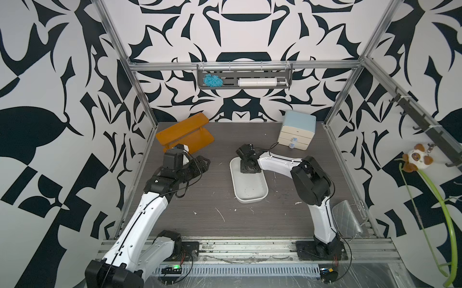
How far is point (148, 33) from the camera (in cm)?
83.6
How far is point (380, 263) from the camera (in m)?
0.729
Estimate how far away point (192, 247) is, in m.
0.753
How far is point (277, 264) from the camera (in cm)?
72.5
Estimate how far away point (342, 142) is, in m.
1.142
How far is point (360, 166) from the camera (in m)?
0.956
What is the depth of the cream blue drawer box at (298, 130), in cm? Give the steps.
Opposite edges: (293, 148), (302, 112)
Real size ≈ 21.0 cm
Apparent size = √((302 − 293)² + (148 − 112)²) = 37 px
Focal length ≈ 180 px
Distance = focal length × real size / apparent size = 180 × 21.0 / 37 = 102.2 cm
